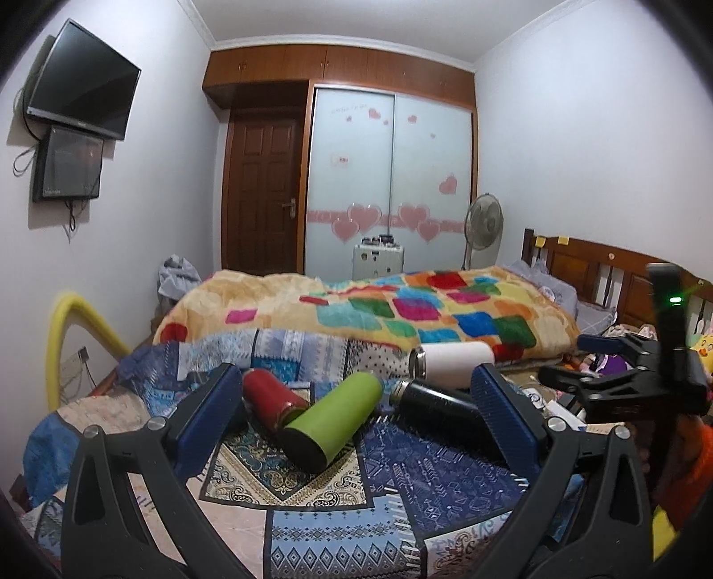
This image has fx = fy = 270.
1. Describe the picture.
A gripper faces several coloured cylindrical containers lying on a patchwork-patterned cover in a bedroom, with a wardrobe, a door and wall-mounted screens behind.
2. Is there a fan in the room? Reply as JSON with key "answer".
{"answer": "yes"}
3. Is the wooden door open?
No, it's closed.
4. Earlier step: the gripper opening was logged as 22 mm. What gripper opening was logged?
The logged gripper opening was 22 mm.
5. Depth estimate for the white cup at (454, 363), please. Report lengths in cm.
40.9 centimeters
